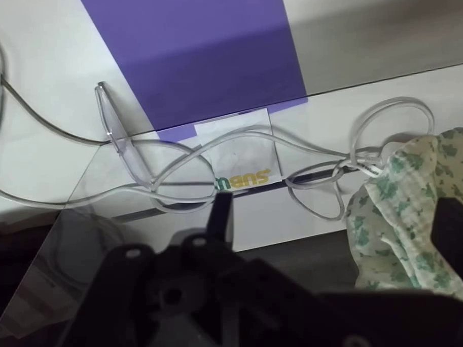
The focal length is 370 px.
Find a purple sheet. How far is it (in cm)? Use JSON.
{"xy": [197, 36], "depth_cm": 54.3}
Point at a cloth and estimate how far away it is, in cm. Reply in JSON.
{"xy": [440, 166], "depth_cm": 32.1}
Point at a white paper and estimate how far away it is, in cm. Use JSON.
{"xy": [242, 158], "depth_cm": 66.8}
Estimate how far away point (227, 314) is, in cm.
9.7
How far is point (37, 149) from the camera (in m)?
0.632
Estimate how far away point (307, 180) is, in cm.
71.7
